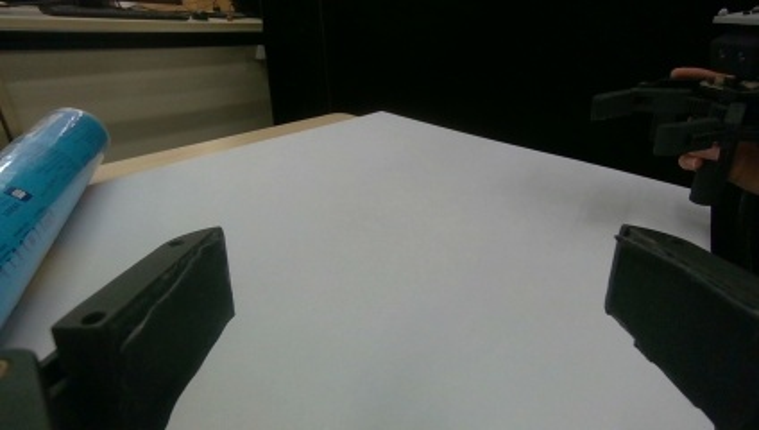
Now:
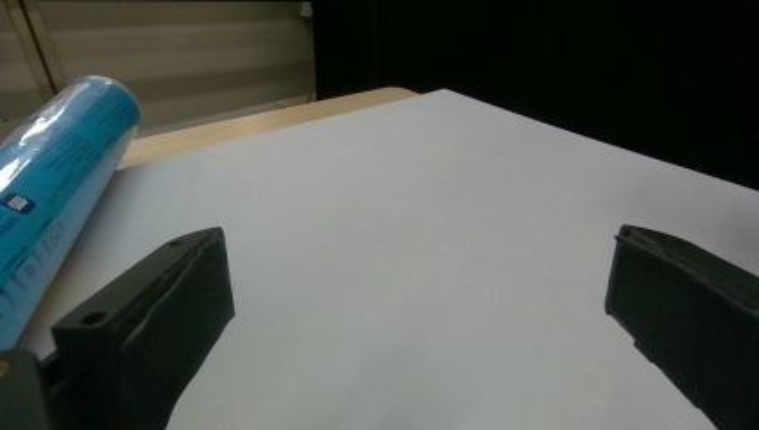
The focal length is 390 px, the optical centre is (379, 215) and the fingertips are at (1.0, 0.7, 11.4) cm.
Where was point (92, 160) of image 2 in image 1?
[71, 170]
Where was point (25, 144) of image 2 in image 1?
[16, 156]
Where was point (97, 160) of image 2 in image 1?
[75, 171]
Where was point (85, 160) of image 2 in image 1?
[66, 169]
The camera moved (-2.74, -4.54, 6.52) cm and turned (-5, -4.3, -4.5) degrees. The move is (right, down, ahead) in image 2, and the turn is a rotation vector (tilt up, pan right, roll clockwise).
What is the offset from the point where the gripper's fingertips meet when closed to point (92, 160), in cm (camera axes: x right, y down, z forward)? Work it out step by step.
Match in image 1: (71, 170)
Lens distortion: small
Without the rotation = (71, 170) rotated by (5, 4.3, 4.5) degrees = (117, 116)
Disparity in y = 116 - 160 = -44 px
Pixels from centre = 116 - 215 = -99 px
Depth = (focal length * move down - pixels from centre * move ahead) / disparity = (390 * (-4.54) - (-99) * 6.52) / (-44) = (-1770.6 - (-645.48)) / (-44) = -1125.12 / (-44) = 25.6 cm
Right of the camera ~ -19.1 cm
Down from the camera ~ -3.6 cm
Offset = (right, down, depth) - fingertips = (-19.1, -3.6, 25.6) - (1.0, 0.7, 11.4) = (-20.1, -4.3, 14.2) cm
Would the fingertips close on that exact spot? no
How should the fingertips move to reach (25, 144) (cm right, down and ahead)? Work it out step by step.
Match in image 1: (16, 156)
Lens distortion: small
Without the rotation = (16, 156) rotated by (5, 4.3, 4.5) degrees = (67, 99)
Disparity in y = 99 - 144 = -45 px
Pixels from centre = 99 - 215 = -116 px
Depth = (focal length * move down - pixels from centre * move ahead) / disparity = (390 * (-4.54) - (-116) * 6.52) / (-45) = (-1770.6 - (-756.32)) / (-45) = -1014.28 / (-45) = 22.5 cm
Right of the camera ~ -20.7 cm
Down from the camera ~ -4.1 cm
Offset = (right, down, depth) - fingertips = (-20.7, -4.1, 22.5) - (1.0, 0.7, 11.4) = (-21.7, -4.8, 11.1) cm
Would the fingertips close on that exact spot? no
